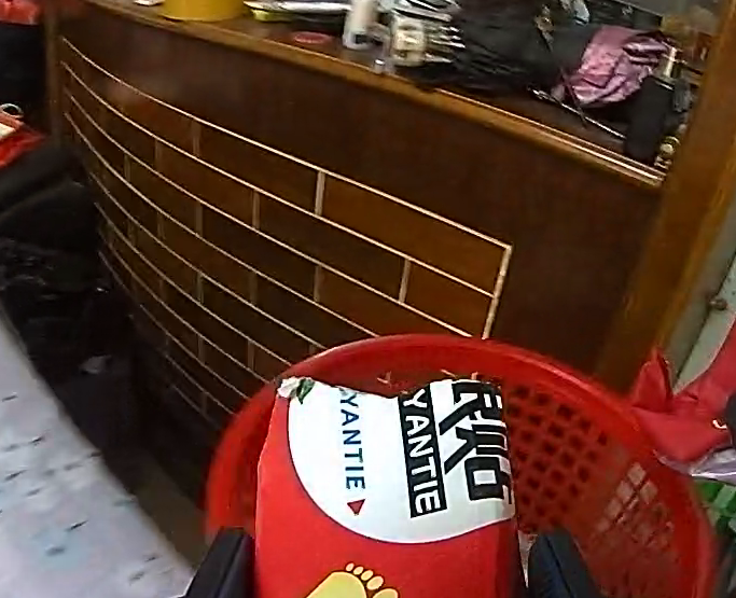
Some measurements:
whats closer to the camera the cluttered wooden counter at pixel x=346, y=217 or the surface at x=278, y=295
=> cluttered wooden counter at pixel x=346, y=217
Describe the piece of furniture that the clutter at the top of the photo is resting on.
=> a dark brown wooden counter
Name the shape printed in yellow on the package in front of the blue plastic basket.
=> The basket is red, not blue, and the yellow shape on the package is a footprint.
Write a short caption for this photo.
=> Gripper holding a package over a basket
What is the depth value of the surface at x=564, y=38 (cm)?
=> 50.3
